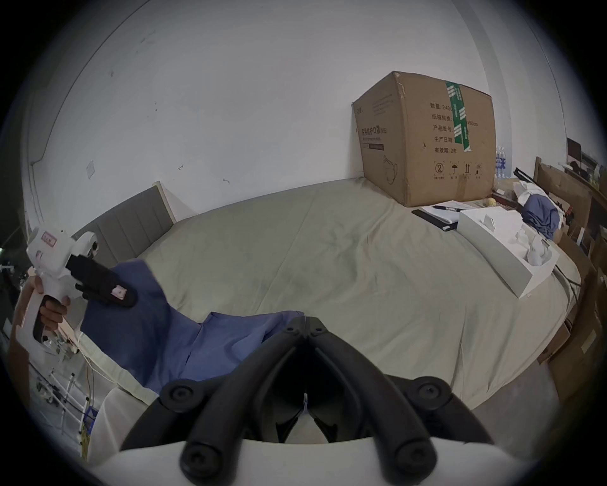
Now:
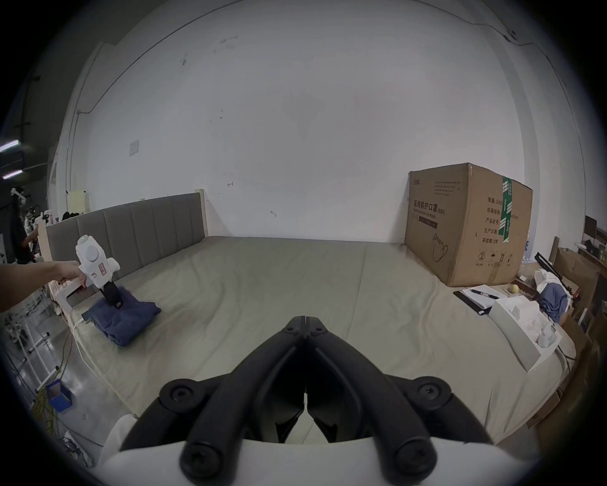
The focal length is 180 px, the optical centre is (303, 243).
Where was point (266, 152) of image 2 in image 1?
[204, 126]
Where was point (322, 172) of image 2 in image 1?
[261, 127]
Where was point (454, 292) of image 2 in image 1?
[413, 211]
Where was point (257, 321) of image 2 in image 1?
[202, 278]
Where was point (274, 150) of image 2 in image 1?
[210, 121]
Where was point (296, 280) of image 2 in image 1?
[242, 233]
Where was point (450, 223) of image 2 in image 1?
[393, 140]
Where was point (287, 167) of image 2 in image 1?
[227, 133]
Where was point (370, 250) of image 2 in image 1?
[324, 188]
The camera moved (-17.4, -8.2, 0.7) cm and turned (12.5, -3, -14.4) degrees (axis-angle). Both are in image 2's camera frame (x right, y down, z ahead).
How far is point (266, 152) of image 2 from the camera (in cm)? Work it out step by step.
Match in image 1: (204, 126)
Lens distortion: too large to triangulate
Estimated depth ≈ 110.9 cm
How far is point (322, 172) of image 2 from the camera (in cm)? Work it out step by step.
Match in image 1: (261, 127)
Lens distortion: too large to triangulate
Estimated depth ≈ 109.9 cm
